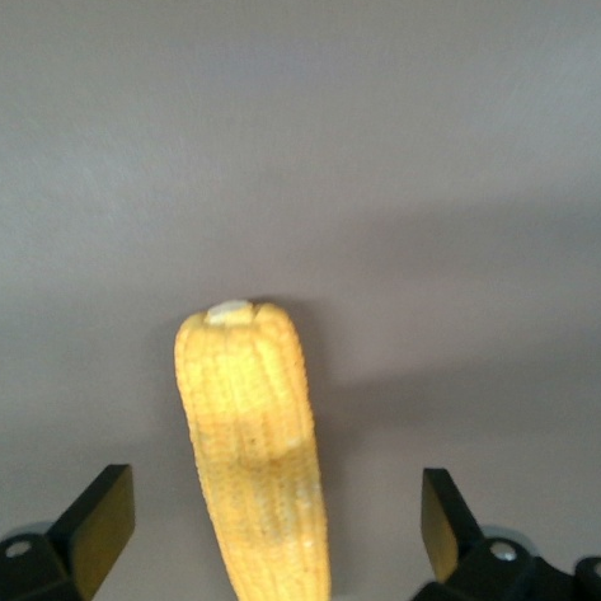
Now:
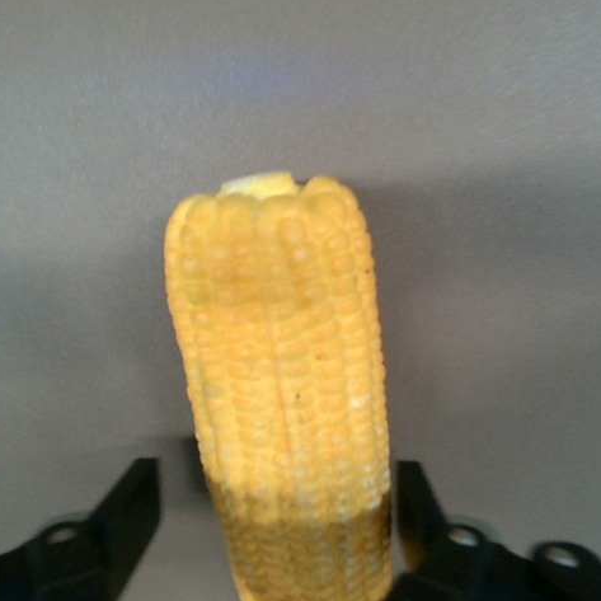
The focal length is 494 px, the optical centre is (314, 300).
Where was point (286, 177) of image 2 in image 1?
[246, 308]
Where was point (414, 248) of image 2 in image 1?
[334, 337]
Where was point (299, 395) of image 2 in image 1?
[254, 438]
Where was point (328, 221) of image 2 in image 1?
[267, 339]
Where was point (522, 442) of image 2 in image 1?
[416, 461]
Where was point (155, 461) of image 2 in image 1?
on the gripper
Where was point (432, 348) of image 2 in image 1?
[350, 400]
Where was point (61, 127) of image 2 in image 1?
[107, 268]
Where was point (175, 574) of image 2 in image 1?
[184, 559]
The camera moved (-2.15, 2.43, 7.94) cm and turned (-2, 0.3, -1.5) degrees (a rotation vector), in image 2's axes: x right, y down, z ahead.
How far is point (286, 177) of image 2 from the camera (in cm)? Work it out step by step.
Same point in image 1: (246, 308)
Lens distortion: small
Corrected for the turn = (246, 308) rotated by (2, -0.3, 1.5) degrees = (243, 289)
Parallax in y = 289 - 177 = 112 px
Pixels from centre = 289 - 300 = -11 px
Depth = (focal length × move down - pixels from centre × move ahead) / parallax = (494 × 2.43 - (-11) × 7.94) / 112 = (1200.42 - (-87.34)) / 112 = 1287.76 / 112 = 11.5 cm
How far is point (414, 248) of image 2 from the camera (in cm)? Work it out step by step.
Same point in image 1: (334, 337)
Lens distortion: small
Corrected for the turn = (334, 337) rotated by (2, -0.3, 1.5) degrees = (331, 320)
Parallax in x = 331 - 414 = -83 px
Pixels from centre = 331 - 314 = 17 px
Depth = (focal length × move right - pixels from centre × move ahead) / parallax = (494 × (-2.15) - 17 × 7.94) / (-83) = (-1062.1 - 134.98) / (-83) = -1197.08 / (-83) = 14.4 cm
